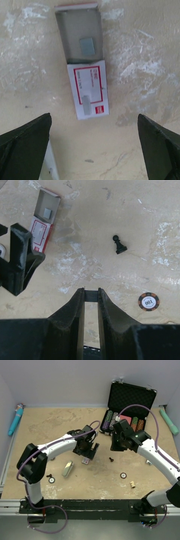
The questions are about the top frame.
What distance is the staples at pixel <87, 46> from the camera at?
(1) 59 cm
(2) 38 cm
(3) 16 cm
(4) 25 cm
=> (3) 16 cm
Depth reading at the open box at pixel <89, 90>?
(1) 31 cm
(2) 17 cm
(3) 56 cm
=> (2) 17 cm
check: width of the staples at pixel <87, 46> < 3.2 cm?
(1) No
(2) Yes
=> (2) Yes
